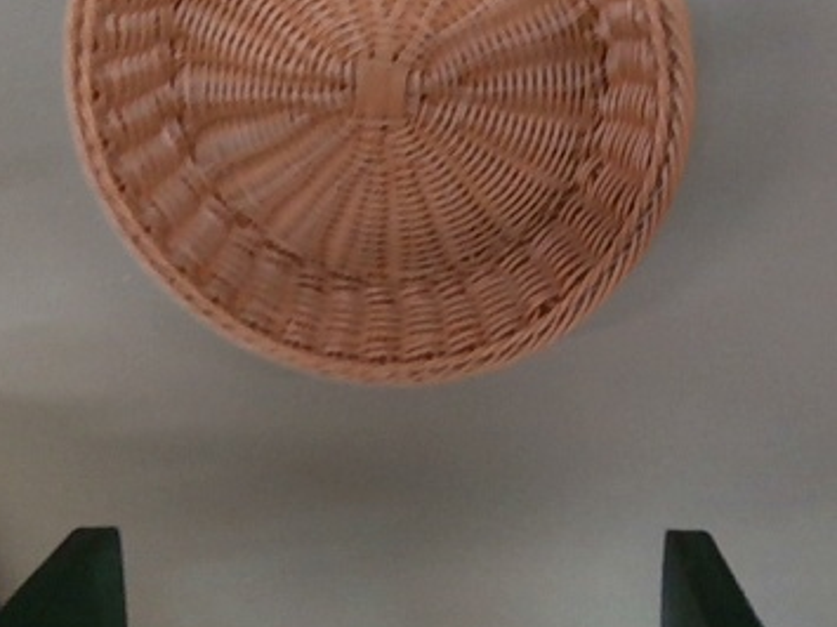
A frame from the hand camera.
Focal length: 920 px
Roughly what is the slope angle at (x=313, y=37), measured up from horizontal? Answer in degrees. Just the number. 1
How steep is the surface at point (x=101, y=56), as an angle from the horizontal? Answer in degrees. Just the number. 56
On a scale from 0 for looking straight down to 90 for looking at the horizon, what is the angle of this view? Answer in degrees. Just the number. 27
